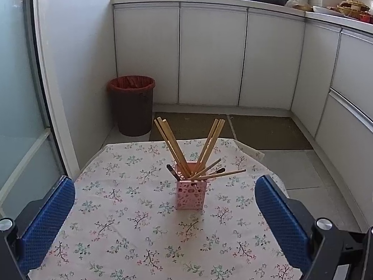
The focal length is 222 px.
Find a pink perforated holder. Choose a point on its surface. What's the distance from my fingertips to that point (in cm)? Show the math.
Where the fingertips would meet: at (165, 174), depth ≈ 13.1 cm
Pink perforated holder: at (190, 195), depth ≈ 50.2 cm
Ahead = object depth - fingertip depth = 50.2 - 13.1 = 37.1 cm
Right of the fingertips ≈ 5.8 cm
Down from the fingertips ≈ 15.2 cm
Total distance = √(ahead² + right² + down²) = √(37.1² + 5.8² + 15.2²) = 40.5 cm
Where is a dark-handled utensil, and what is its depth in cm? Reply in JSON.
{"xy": [173, 172], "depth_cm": 50.3}
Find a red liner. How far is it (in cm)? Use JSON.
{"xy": [132, 82], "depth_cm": 135.4}
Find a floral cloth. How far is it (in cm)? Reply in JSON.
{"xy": [137, 259], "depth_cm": 39.6}
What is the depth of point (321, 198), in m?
0.80
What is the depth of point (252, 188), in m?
0.58
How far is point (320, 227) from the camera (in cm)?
6.2
